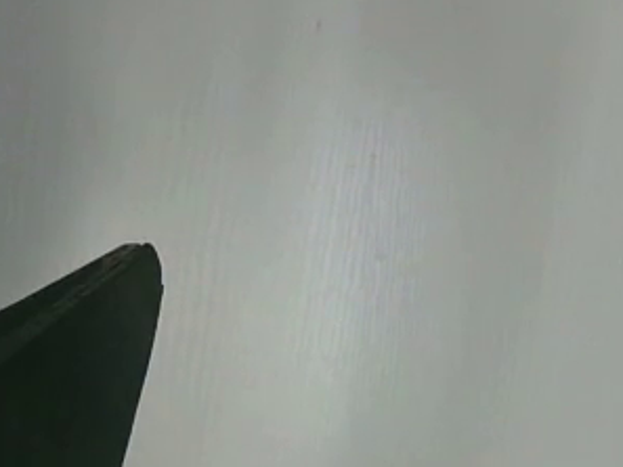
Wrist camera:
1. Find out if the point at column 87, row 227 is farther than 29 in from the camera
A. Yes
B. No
B
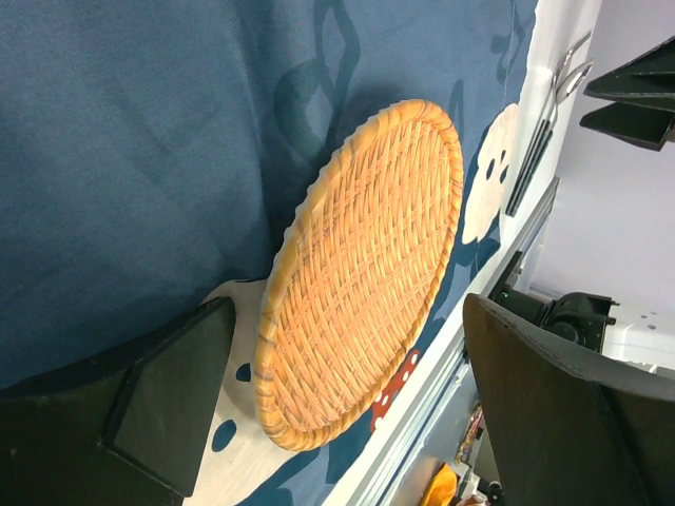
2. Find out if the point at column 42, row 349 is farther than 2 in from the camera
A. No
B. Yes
B
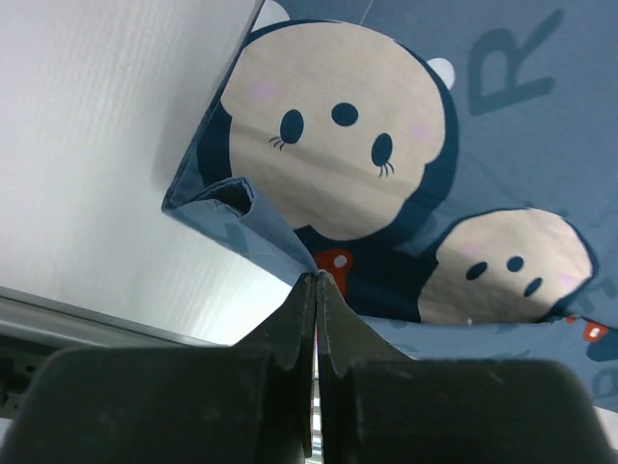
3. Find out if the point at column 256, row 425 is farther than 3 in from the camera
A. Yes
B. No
B
